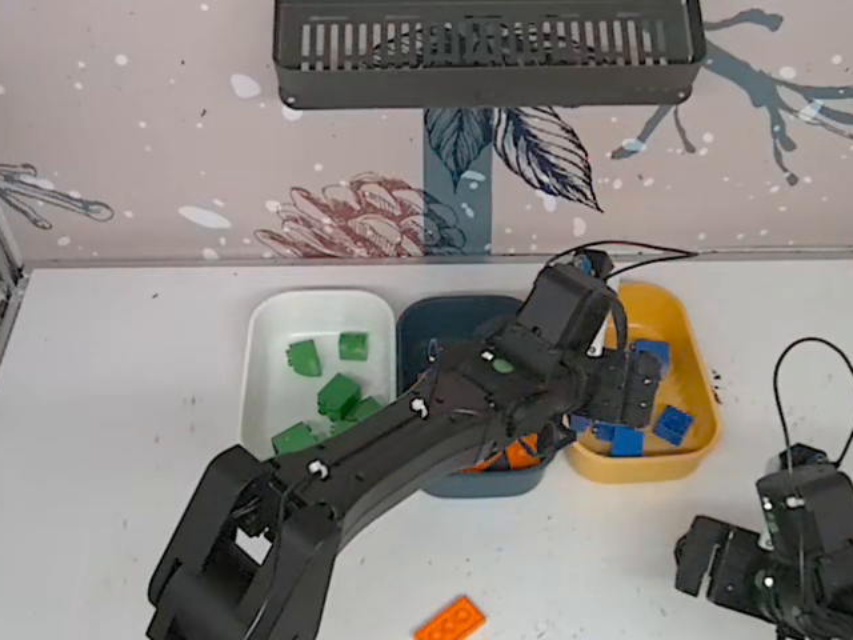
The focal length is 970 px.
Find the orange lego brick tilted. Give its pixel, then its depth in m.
(459, 620), 0.920 m
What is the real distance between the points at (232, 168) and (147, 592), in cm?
69.1
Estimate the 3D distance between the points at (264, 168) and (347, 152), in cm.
10.5
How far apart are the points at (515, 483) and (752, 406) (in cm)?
28.9
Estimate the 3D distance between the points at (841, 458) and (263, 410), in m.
0.607
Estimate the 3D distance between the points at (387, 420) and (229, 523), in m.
0.131
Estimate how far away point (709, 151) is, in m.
1.166
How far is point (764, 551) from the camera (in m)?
0.793
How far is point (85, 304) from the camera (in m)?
1.213
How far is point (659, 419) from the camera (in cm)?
104.2
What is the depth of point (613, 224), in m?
1.245
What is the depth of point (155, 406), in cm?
109.9
